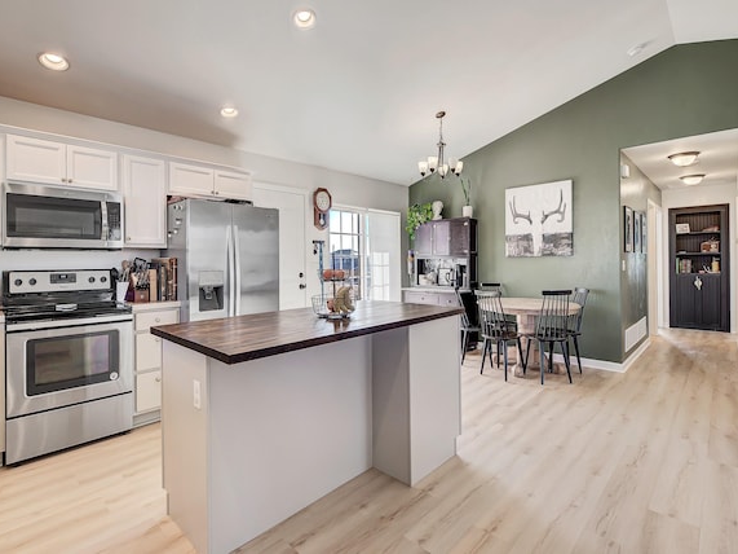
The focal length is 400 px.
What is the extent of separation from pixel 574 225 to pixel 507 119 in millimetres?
1575

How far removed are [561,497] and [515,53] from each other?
361 cm

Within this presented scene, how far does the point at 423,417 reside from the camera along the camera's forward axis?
2.41 m

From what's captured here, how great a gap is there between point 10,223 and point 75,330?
87 cm

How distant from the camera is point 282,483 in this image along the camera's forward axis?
2.02 meters

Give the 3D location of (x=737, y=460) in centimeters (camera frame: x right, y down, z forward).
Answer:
(236, 117, 256)

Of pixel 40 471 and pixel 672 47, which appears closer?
pixel 40 471

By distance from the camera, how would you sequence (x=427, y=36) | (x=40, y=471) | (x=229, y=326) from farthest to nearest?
(x=427, y=36)
(x=40, y=471)
(x=229, y=326)

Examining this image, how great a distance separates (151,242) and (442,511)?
311 centimetres

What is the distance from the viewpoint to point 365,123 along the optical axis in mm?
4379

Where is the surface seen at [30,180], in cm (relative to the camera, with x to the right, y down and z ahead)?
(-243, -69, 287)

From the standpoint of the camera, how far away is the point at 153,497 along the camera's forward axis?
2.22 meters

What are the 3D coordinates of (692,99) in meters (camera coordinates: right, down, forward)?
(3.39, -1.86, 4.20)

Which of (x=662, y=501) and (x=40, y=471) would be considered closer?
(x=662, y=501)

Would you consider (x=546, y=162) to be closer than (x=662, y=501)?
No

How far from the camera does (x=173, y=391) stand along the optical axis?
1907 millimetres

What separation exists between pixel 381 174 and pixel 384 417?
421 cm

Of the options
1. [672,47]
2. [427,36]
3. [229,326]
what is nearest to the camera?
[229,326]

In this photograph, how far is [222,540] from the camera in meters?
1.78

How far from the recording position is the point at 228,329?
77.1 inches

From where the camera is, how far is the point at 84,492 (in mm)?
2288

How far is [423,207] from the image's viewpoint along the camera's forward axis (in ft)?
20.5

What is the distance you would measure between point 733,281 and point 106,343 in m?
8.84
